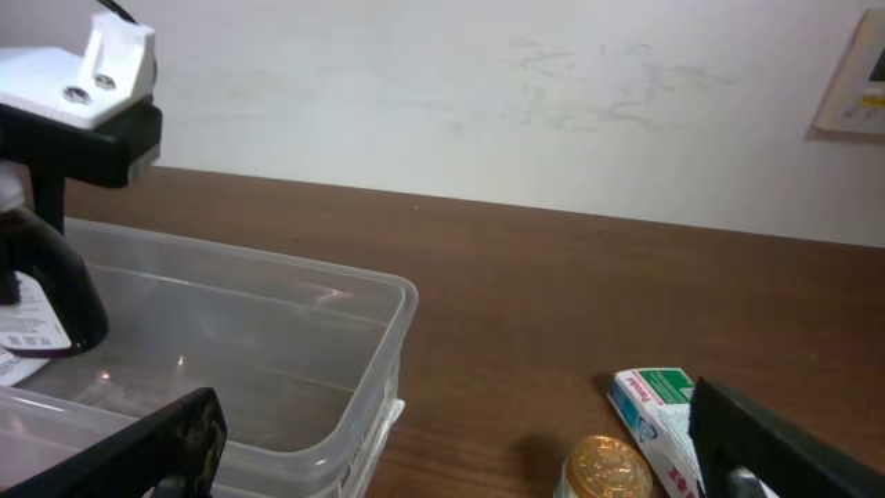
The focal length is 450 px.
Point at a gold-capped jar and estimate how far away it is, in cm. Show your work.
Location: (606, 472)
Edge pixels: (564, 466), (647, 466)
Size in pixels = 647 - 564 = 83 px
Actual size: about 4.2 cm
Distance from the camera = focal length * actual size / size in pixels = 450 * 4.2 / 83 = 22.8 cm
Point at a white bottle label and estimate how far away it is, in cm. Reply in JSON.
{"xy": [32, 331], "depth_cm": 24.0}
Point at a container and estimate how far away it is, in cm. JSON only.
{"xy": [271, 327], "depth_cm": 30.7}
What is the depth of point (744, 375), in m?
0.36
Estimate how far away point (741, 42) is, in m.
0.50
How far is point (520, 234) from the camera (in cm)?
55.5
